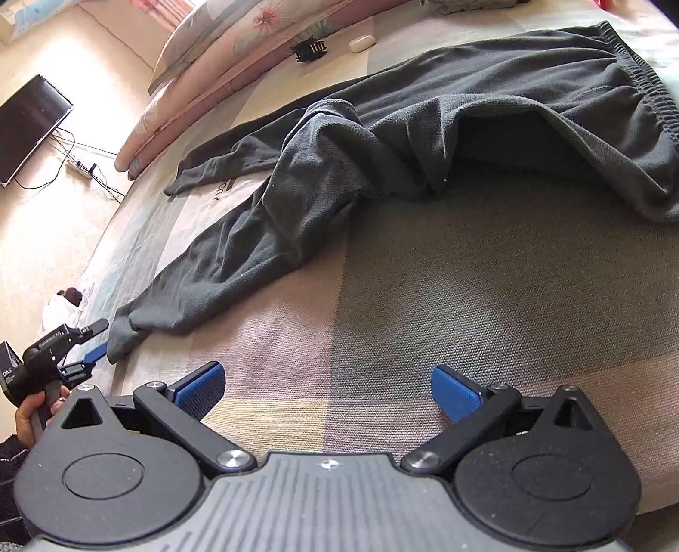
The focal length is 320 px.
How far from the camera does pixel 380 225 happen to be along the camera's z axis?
0.232 meters

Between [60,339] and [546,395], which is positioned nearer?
[546,395]

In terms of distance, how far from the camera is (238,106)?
0.716 metres

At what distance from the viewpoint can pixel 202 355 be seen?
0.274 meters

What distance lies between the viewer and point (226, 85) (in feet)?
2.769

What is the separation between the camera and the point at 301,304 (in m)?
0.235

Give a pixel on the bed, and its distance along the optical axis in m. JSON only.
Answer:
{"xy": [513, 276], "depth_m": 0.159}

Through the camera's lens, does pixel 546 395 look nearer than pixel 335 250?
Yes

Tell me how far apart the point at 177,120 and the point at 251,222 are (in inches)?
38.44

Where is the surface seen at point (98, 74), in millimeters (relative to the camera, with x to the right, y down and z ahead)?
(-1730, -1513, 1479)

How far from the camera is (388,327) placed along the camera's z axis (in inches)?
7.36

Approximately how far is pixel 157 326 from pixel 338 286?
253mm

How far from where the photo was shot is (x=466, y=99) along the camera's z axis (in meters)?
0.148

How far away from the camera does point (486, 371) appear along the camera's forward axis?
14.4cm

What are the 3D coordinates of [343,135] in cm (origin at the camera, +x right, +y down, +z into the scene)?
(0.3, -9.9, 21.1)

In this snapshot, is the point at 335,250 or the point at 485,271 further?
the point at 335,250

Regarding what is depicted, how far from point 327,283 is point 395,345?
0.076 metres

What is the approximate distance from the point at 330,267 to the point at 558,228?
0.525ft

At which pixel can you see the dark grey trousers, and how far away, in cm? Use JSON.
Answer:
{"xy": [384, 138], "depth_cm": 21.0}
